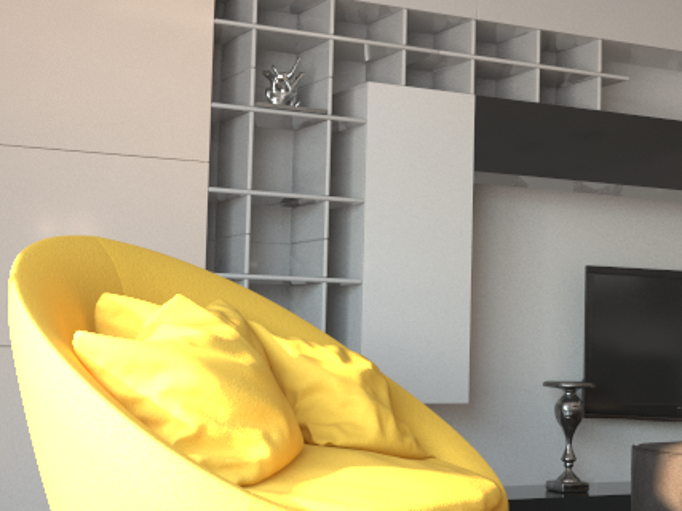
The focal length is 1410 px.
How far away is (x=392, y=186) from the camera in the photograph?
18.6 feet

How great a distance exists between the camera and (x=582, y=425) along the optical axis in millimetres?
6423

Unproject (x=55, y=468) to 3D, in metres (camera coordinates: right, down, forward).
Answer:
(-0.60, 0.45, 3.07)

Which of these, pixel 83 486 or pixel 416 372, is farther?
pixel 416 372

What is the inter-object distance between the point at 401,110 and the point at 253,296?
5.53ft

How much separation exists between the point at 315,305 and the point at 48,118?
1236 millimetres

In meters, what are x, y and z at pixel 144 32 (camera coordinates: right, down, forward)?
(-0.71, -0.82, 5.28)

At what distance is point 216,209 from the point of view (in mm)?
5726

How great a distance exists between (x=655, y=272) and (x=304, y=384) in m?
3.11

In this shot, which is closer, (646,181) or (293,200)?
(293,200)

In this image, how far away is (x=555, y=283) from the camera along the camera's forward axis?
6.40 meters

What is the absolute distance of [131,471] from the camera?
2.88 m

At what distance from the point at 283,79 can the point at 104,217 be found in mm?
912

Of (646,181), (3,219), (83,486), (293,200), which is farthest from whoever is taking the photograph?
(646,181)

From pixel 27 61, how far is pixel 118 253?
147 centimetres

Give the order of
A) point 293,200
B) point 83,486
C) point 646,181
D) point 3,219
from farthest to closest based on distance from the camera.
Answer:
1. point 646,181
2. point 293,200
3. point 3,219
4. point 83,486

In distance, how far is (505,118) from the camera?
5.89 m

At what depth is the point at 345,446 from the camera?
366 centimetres

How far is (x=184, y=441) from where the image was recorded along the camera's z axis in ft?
10.1

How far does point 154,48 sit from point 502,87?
1.69 m

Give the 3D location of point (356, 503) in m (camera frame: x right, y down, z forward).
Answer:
(0.04, 0.54, 3.06)

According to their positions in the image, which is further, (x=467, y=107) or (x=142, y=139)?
(x=467, y=107)

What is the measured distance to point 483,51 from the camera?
247 inches
